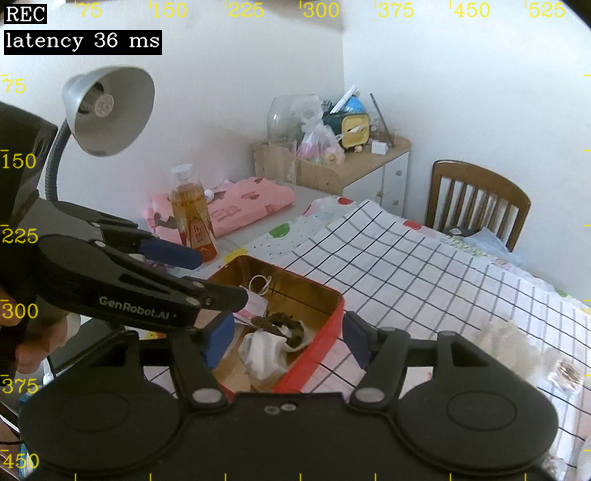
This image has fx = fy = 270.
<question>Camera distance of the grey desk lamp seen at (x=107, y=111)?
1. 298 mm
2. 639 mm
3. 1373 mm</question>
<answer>1. 298 mm</answer>
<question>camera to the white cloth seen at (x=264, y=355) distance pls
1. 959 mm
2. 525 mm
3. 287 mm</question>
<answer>3. 287 mm</answer>
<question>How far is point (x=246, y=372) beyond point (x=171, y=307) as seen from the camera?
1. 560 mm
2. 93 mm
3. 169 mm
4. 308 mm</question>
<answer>3. 169 mm</answer>
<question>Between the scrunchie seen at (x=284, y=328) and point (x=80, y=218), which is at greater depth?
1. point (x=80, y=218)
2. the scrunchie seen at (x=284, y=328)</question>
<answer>2. the scrunchie seen at (x=284, y=328)</answer>
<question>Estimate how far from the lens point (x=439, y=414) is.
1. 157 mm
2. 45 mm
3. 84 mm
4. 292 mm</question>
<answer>2. 45 mm</answer>
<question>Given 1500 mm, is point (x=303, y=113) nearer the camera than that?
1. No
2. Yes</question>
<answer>2. Yes</answer>
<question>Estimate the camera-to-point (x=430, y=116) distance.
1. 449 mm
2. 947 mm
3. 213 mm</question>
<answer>2. 947 mm</answer>
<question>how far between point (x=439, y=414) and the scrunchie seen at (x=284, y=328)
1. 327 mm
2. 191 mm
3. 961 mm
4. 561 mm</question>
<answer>1. 327 mm</answer>
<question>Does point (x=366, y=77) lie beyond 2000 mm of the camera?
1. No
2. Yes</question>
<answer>1. No</answer>
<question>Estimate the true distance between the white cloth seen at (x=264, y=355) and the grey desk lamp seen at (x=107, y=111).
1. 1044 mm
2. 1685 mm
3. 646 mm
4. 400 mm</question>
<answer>4. 400 mm</answer>
